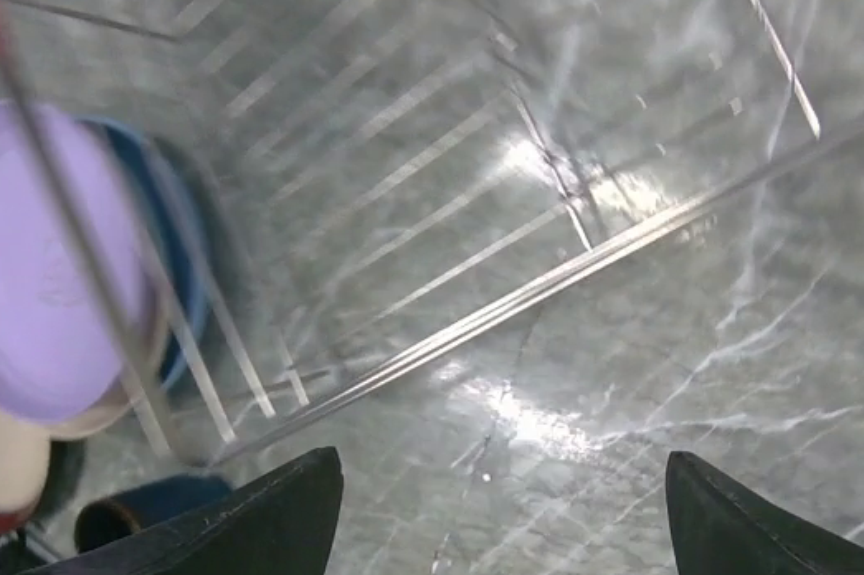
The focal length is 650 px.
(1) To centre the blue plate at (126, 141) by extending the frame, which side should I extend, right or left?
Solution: left
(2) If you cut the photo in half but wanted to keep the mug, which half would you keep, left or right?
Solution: left
